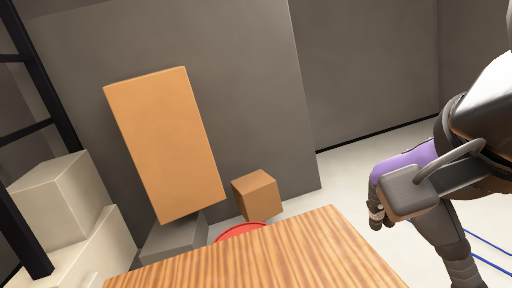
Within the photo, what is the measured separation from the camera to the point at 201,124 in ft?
5.64

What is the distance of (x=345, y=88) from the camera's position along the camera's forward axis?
3.25 meters

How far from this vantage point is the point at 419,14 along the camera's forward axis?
10.374ft

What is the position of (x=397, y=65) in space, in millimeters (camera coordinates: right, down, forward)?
(1661, -921, 3291)

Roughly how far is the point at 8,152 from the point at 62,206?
6.301ft

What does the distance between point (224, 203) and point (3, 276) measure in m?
2.03

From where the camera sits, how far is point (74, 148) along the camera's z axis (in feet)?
6.34

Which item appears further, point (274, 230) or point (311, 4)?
point (311, 4)

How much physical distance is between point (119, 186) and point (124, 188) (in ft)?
0.13

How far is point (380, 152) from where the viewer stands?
9.721 ft

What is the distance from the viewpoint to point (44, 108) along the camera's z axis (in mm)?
1938

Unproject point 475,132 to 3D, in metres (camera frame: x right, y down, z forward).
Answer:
(0.106, -0.006, 0.136)

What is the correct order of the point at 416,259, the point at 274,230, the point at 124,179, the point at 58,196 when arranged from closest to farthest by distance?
the point at 274,230 < the point at 58,196 < the point at 416,259 < the point at 124,179

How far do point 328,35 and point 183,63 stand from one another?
1.75 metres

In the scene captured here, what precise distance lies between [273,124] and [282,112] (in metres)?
0.12

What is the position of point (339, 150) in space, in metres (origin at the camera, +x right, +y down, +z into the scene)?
(0.968, 0.075, 3.250)

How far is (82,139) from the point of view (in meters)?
2.04

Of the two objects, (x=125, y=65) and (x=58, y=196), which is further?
(x=125, y=65)

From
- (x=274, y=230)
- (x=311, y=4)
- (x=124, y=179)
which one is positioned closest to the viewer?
(x=274, y=230)

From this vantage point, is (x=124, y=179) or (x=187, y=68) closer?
(x=187, y=68)

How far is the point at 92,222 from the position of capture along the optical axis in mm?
1666

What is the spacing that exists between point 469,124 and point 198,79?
6.797 feet

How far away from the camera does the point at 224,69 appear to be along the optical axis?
209.8cm
